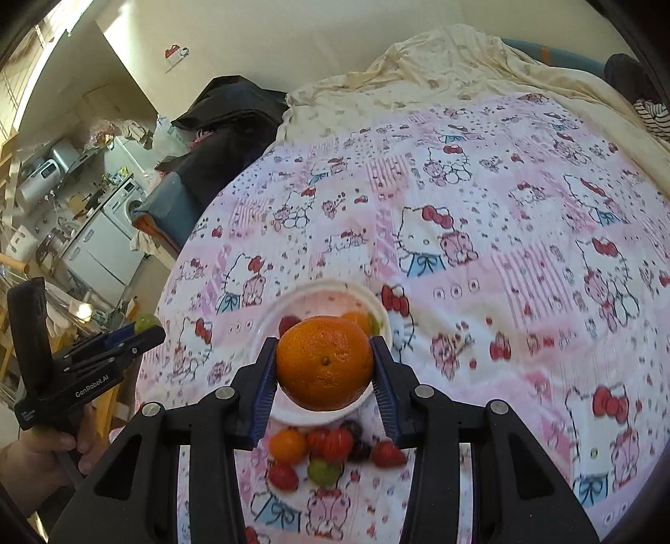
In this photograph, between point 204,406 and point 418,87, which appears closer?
point 204,406

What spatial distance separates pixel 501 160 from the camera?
36.6 centimetres

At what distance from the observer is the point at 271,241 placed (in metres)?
0.499

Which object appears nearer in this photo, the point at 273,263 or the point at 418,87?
the point at 273,263

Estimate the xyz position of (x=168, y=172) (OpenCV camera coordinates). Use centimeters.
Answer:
(-49.6, -33.7, 66.1)

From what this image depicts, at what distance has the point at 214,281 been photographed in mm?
467

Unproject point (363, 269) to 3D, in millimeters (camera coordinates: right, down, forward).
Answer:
(54, -12, 360)

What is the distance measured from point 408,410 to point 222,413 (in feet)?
0.184

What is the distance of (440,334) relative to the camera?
261 mm

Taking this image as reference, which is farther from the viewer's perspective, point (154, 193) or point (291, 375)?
point (154, 193)

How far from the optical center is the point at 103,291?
1.803 m

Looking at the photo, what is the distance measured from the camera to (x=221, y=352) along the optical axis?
0.384 metres

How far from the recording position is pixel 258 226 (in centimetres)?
53.5

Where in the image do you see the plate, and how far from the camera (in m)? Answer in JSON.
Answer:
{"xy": [268, 318], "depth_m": 0.368}

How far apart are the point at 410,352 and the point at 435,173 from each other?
0.330m

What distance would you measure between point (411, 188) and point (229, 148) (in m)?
0.785

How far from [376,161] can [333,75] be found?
1.116m

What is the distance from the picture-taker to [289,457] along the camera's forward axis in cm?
22.4
